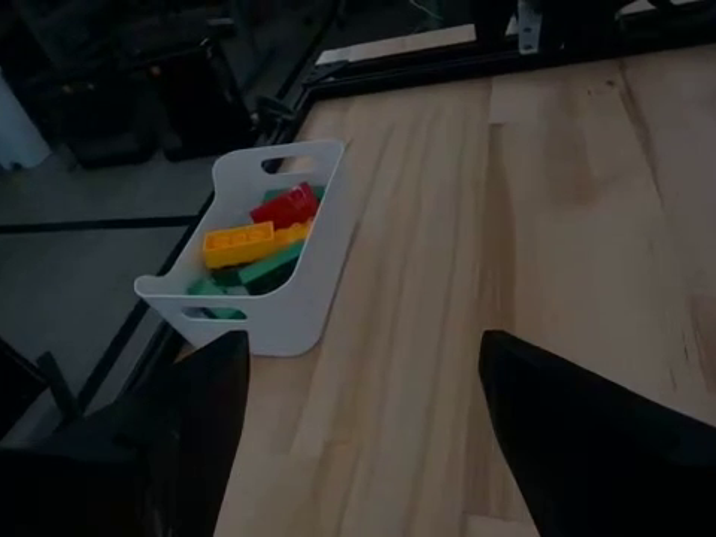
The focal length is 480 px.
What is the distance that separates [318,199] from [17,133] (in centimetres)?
348.7

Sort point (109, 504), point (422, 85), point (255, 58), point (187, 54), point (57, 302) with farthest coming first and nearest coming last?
point (255, 58), point (187, 54), point (57, 302), point (422, 85), point (109, 504)

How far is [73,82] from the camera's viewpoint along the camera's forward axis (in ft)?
8.297

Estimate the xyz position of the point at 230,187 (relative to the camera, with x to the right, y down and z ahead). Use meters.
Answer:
(-0.130, -0.083, 0.486)

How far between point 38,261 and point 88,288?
0.511 m

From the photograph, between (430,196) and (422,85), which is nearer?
(430,196)

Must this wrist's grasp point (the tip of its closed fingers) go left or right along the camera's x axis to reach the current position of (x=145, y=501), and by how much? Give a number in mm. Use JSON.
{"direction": "left", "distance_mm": 29}

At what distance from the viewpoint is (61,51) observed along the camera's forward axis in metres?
3.003

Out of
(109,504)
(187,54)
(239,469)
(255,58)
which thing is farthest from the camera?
(255,58)

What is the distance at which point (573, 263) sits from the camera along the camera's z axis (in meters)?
0.386

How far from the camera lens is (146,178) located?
2.622m

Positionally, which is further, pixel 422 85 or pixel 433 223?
pixel 422 85

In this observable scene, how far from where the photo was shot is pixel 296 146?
1.520ft

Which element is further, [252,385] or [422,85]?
[422,85]

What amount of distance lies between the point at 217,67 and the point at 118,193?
885 millimetres

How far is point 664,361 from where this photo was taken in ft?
1.030

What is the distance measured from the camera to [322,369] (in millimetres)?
371

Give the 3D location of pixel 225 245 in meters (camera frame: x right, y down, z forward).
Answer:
(-0.119, -0.021, 0.427)

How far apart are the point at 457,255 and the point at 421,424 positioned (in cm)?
15.8

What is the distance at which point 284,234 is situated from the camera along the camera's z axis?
0.448m

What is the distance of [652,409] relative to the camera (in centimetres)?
7.2

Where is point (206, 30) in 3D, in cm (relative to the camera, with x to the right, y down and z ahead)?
(-77.5, -121.7, 242.4)

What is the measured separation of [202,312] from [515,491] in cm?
25.0

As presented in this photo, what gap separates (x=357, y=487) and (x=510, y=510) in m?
0.090

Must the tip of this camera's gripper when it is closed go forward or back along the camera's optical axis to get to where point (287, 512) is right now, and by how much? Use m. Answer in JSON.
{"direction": "forward", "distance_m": 0.189}

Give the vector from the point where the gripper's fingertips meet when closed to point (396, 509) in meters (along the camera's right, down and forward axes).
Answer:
(0.019, 0.123, 0.176)

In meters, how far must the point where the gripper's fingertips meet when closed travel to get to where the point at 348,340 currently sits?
0.277
